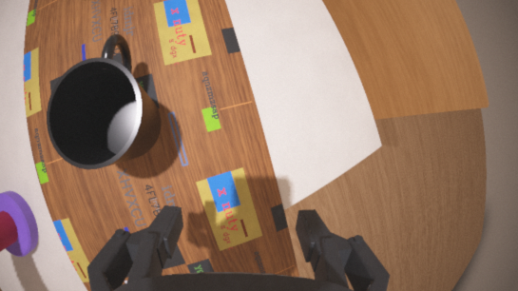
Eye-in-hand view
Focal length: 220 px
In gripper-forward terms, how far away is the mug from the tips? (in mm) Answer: 109
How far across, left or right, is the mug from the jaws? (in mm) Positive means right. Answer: -154
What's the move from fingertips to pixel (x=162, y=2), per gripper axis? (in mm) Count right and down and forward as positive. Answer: (-100, -181, +166)
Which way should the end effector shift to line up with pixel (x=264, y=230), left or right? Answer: right
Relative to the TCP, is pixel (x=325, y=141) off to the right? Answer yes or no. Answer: Yes
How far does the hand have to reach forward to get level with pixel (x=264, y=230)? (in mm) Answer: 117
